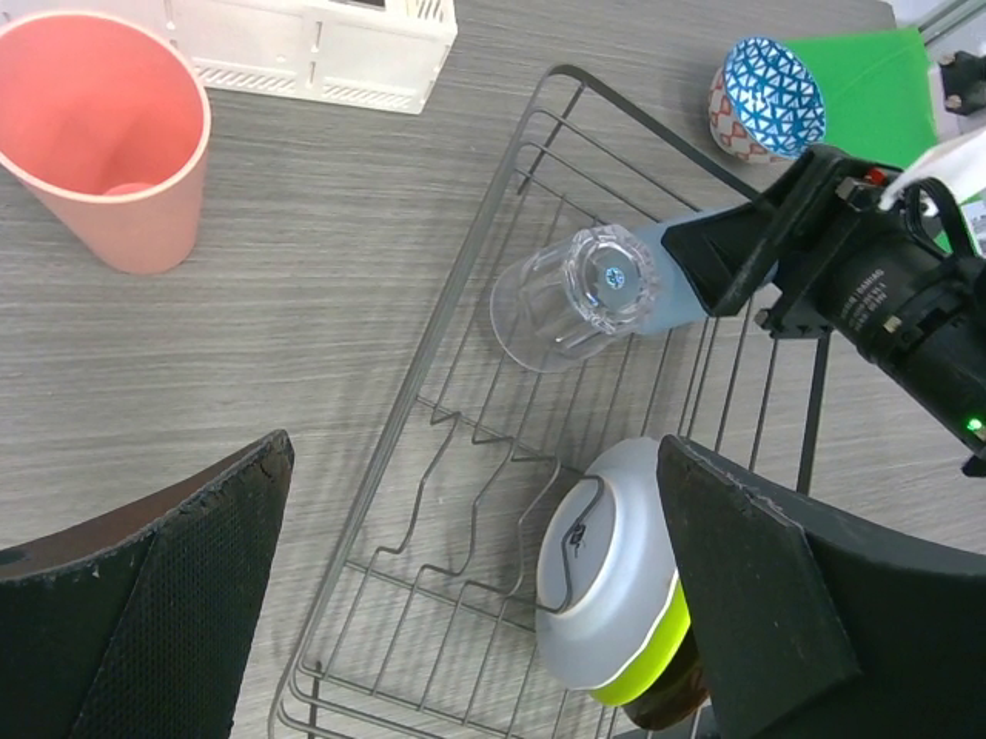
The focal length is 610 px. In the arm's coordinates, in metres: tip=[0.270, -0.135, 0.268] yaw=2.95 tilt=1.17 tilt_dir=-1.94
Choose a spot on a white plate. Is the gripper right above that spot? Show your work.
White plate: at (621, 558)
Spot straight below the gripper: (334, 497)
Offset right in the image ≈ 0.129 m
Offset up in the image ≈ -0.034 m
Image right, in the arm's axes = (cos(yaw), sin(yaw)) = (cos(2.95), sin(2.95)) = (-0.982, 0.190)
Image up, in the arm's axes = (-sin(yaw), cos(yaw)) = (-0.190, -0.982)
Move = offset right · image right + offset up · image up = 0.129 · (-0.982, 0.190) + (-0.034) · (-0.190, -0.982) = (-0.120, 0.058) m
New position = tip + move = (0.270, -0.135) + (-0.120, 0.058) = (0.150, -0.077) m
Distance to move = √((-0.120)² + 0.058²) = 0.133 m
Lined up (within 0.02 m)? 0.133 ≥ 0.02, so no
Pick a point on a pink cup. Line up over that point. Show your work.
Pink cup: at (103, 108)
Spot straight below the gripper: (334, 497)
Offset right in the image ≈ -0.136 m
Offset up in the image ≈ 0.186 m
Image right, in the arm's axes = (cos(yaw), sin(yaw)) = (cos(2.95), sin(2.95)) = (-0.982, 0.190)
Image up, in the arm's axes = (-sin(yaw), cos(yaw)) = (-0.190, -0.982)
Move = offset right · image right + offset up · image up = -0.136 · (-0.982, 0.190) + 0.186 · (-0.190, -0.982) = (0.098, -0.208) m
New position = tip + move = (0.270, -0.135) + (0.098, -0.208) = (0.368, -0.343) m
Distance to move = √(0.098² + (-0.208)²) = 0.230 m
Lined up before moving (within 0.02 m)? 0.230 ≥ 0.02, so no
